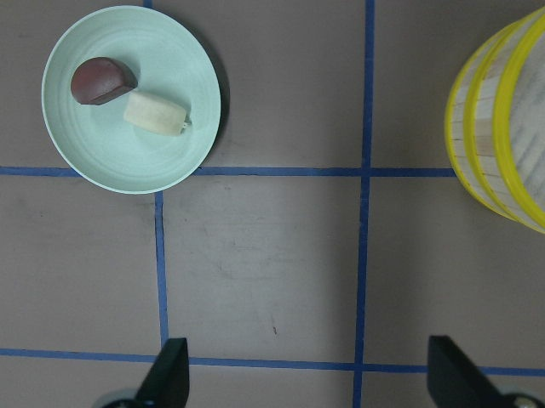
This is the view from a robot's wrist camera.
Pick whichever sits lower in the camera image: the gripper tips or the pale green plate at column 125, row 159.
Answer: the gripper tips
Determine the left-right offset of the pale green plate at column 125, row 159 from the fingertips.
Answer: left by 18.7 cm
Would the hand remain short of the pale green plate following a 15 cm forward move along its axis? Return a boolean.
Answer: true
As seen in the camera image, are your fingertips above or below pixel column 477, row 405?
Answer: above
